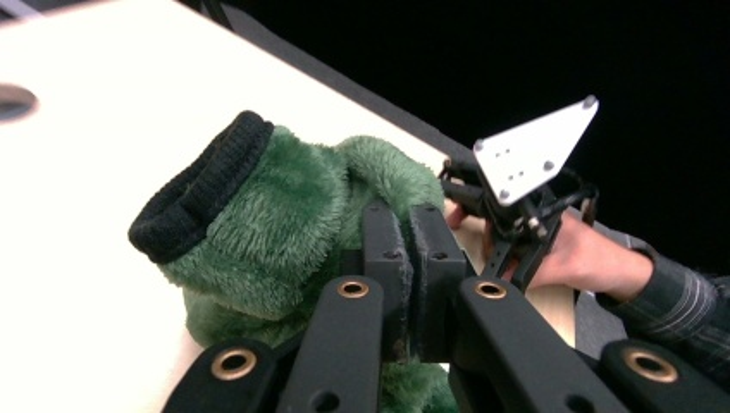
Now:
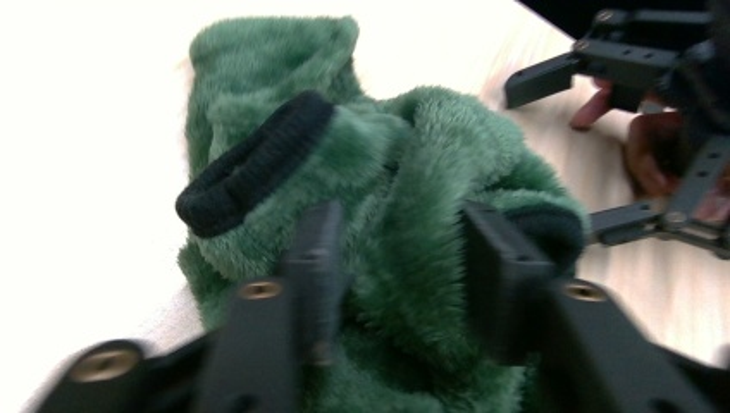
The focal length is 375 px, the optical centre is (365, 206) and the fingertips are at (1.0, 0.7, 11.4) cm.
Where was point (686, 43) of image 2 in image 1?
[484, 185]
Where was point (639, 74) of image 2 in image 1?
[468, 200]
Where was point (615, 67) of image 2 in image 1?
[455, 195]
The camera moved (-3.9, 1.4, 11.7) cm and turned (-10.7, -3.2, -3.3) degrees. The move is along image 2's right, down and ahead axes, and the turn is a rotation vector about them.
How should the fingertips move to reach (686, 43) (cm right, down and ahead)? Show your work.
Same point in image 1: (484, 185)
Lens distortion: small
Corrected for the turn = (484, 185) rotated by (10.7, 3.2, 3.3) degrees = (514, 120)
Disparity in x = 514 - 686 = -172 px
Pixels from centre = 514 - 365 = 149 px
Depth = (focal length * move right - pixels from centre * move ahead) / disparity = (375 * (-3.9) - 149 * 11.7) / (-172) = (-1462.5 - 1743.3) / (-172) = -3205.8 / (-172) = 18.6 cm
Right of the camera ~ 16.1 cm
Down from the camera ~ -8.2 cm
From the fingertips = (right, down, depth) - fingertips = (16.1, -8.2, 18.6) - (1.0, 0.7, 11.4) = (15.1, -8.9, 7.2) cm
Between the fingers? no
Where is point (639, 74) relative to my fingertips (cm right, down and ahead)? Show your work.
Same point in image 1: (468, 200)
Lens distortion: small
Corrected for the turn = (468, 200) rotated by (10.7, 3.2, 3.3) degrees = (495, 135)
Disparity in x = 495 - 639 = -144 px
Pixels from centre = 495 - 365 = 130 px
Depth = (focal length * move right - pixels from centre * move ahead) / disparity = (375 * (-3.9) - 130 * 11.7) / (-144) = (-1462.5 - 1521) / (-144) = -2983.5 / (-144) = 20.7 cm
Right of the camera ~ 15.3 cm
Down from the camera ~ -7.4 cm
From the fingertips = (right, down, depth) - fingertips = (15.3, -7.4, 20.7) - (1.0, 0.7, 11.4) = (14.3, -8.1, 9.3) cm
Between the fingers? no
